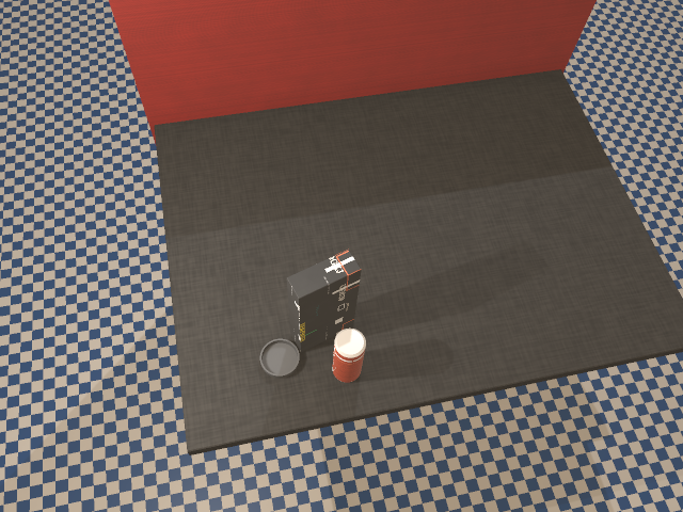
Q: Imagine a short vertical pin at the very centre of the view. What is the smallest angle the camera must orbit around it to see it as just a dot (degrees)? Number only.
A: 30
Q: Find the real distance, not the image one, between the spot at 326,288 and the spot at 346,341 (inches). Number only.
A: 4.3
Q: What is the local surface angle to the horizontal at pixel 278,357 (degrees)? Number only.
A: 0
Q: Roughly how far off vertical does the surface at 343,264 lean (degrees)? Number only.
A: 90
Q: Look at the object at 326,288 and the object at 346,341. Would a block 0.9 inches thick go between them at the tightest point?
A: yep
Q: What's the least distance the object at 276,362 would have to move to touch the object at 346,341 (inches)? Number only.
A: 2.4
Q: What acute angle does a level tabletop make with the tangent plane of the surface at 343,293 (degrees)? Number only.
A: 90
